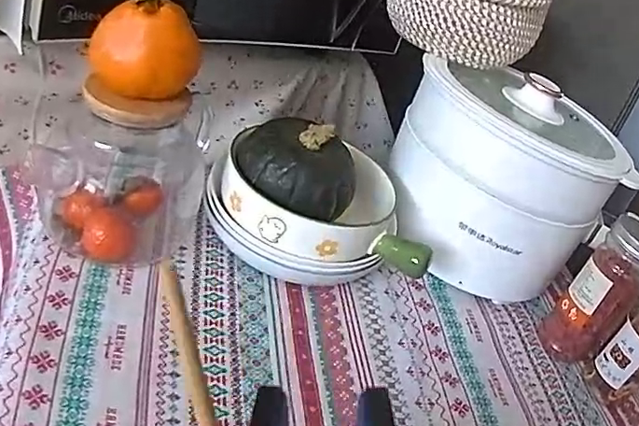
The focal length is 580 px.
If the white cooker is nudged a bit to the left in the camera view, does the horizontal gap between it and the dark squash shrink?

Yes.

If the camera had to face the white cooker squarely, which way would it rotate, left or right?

Right.

